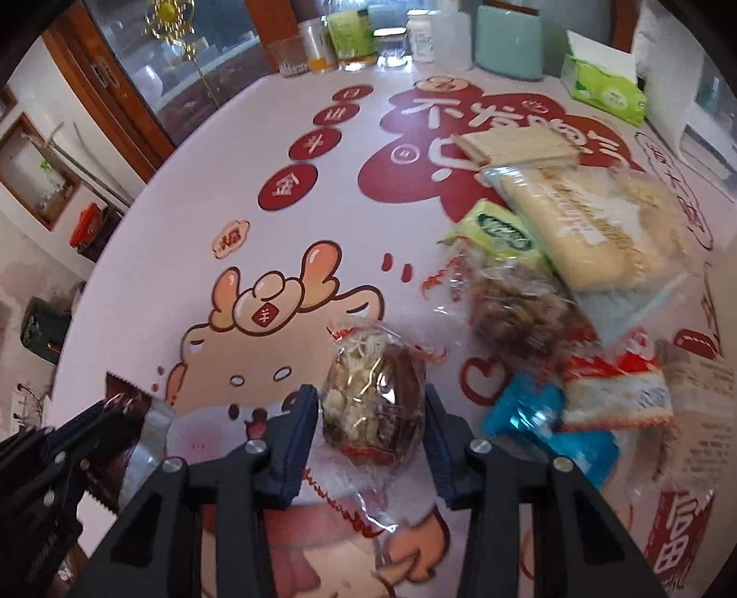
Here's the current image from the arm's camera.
d_depth(the spot at (564, 114), the spot at (439, 500)) - 131 mm
the wafer block at (516, 146) camera depth - 197 mm
viewer distance to the blue sweet at (549, 421) - 103 mm
